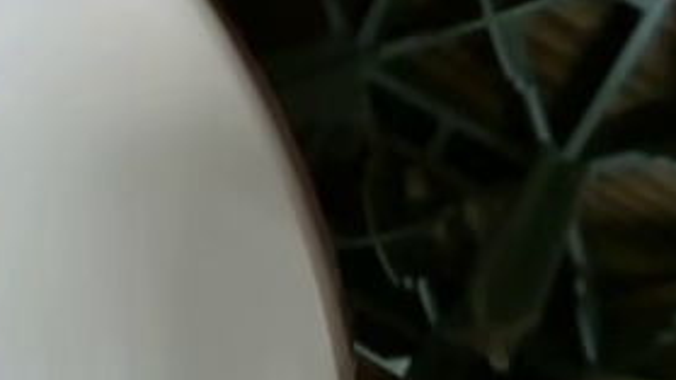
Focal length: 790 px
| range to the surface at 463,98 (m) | 0.176 |
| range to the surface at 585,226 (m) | 0.184 |
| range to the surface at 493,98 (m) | 0.174 |
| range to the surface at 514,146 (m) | 0.175 |
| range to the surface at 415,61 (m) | 0.177 |
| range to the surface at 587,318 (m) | 0.183 |
